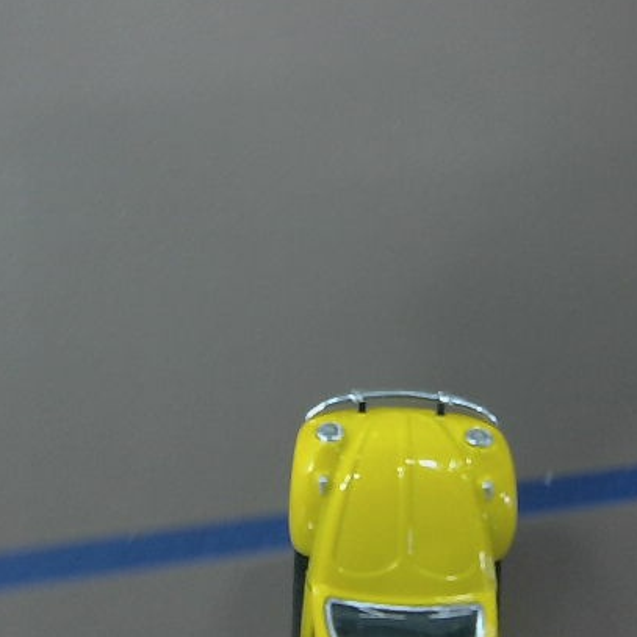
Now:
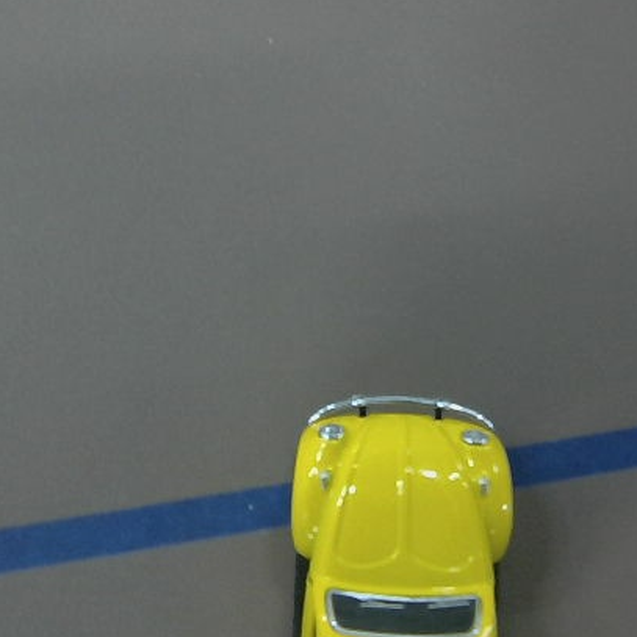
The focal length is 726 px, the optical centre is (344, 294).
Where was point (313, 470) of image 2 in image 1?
moved
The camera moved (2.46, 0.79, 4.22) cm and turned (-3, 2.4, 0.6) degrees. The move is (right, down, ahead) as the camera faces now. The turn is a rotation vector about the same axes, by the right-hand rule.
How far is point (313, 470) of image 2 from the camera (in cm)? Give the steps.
Match in image 1: it moved, so can't triangulate
Depth ≈ 15.0 cm
